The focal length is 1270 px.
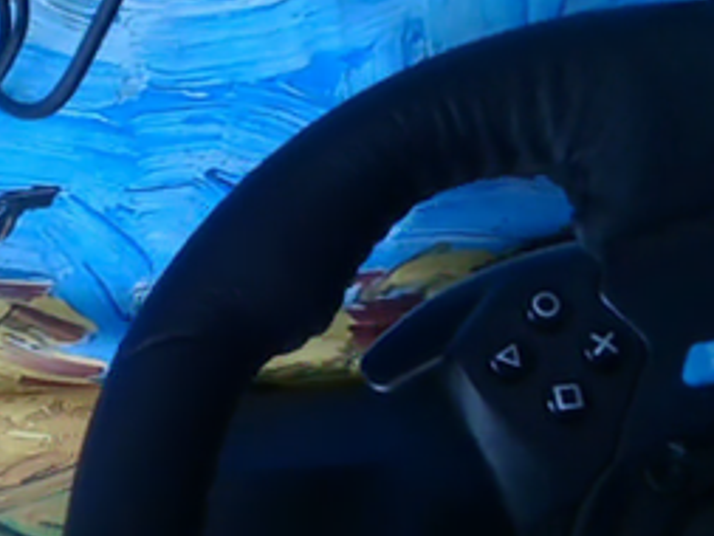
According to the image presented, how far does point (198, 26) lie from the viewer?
350 mm

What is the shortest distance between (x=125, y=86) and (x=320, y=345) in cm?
10.1

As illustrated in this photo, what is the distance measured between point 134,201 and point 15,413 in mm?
86

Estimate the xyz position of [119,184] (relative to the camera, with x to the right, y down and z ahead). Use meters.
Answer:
(-0.069, -0.024, 0.369)

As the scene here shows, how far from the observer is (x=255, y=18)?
1.152ft

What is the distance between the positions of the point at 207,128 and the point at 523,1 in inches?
3.68

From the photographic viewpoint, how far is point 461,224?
1.264ft

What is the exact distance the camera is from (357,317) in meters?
0.39

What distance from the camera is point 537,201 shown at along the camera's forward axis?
1.259ft

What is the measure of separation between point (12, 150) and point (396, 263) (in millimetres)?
119

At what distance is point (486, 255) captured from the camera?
39.1 cm

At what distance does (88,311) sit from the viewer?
386 mm

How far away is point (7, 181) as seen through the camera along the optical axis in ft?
1.20

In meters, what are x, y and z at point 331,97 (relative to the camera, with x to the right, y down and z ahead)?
(-0.007, -0.048, 0.364)

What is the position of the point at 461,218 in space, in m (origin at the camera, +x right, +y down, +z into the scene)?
(0.030, -0.015, 0.384)

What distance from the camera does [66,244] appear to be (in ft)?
1.23
